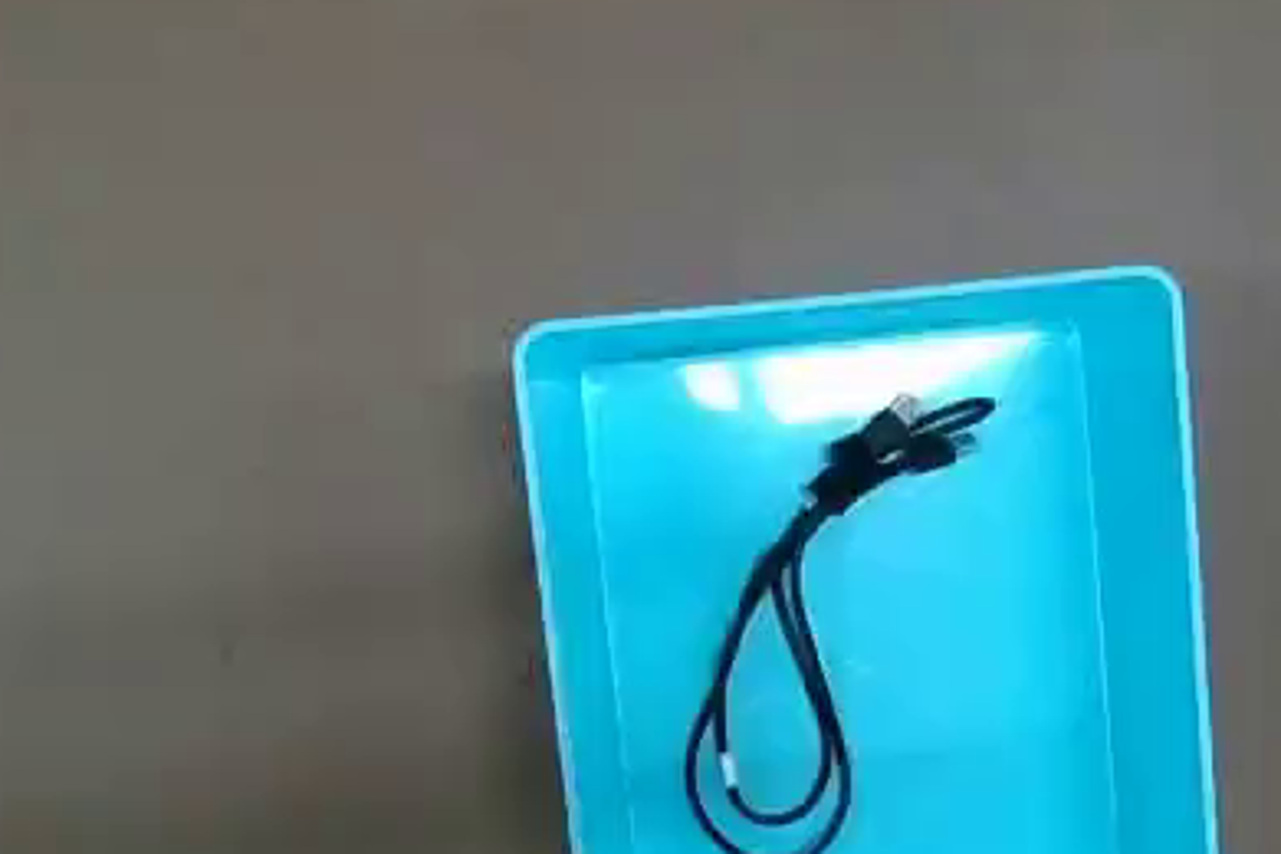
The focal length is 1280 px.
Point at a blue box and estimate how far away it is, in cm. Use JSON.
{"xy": [1006, 602], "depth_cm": 56.8}
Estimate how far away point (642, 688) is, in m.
0.564
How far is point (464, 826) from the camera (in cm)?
56.8
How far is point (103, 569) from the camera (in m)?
0.550
